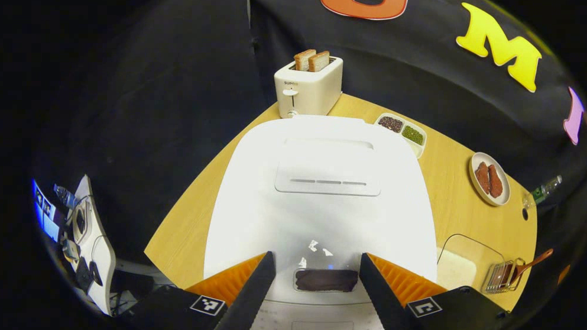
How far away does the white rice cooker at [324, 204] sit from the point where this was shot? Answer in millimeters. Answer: 167 millimeters
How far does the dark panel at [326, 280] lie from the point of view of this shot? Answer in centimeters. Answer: 12.5 centimeters
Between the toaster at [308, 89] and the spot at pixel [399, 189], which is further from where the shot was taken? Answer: the toaster at [308, 89]
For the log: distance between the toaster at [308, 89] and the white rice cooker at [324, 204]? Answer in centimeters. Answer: 29.5 centimeters
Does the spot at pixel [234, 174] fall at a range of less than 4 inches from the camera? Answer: no
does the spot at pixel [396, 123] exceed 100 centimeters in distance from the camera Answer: no
